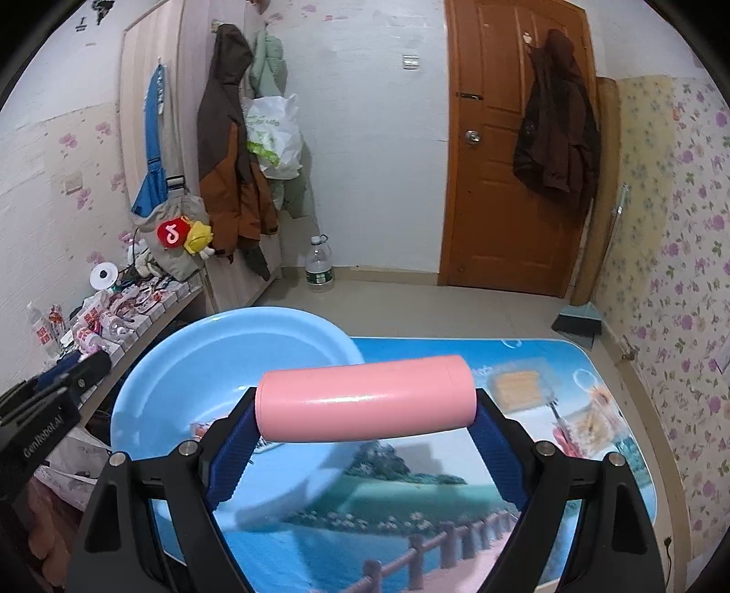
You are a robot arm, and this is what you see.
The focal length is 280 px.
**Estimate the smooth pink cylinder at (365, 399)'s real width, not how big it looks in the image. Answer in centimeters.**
2.9 centimeters.

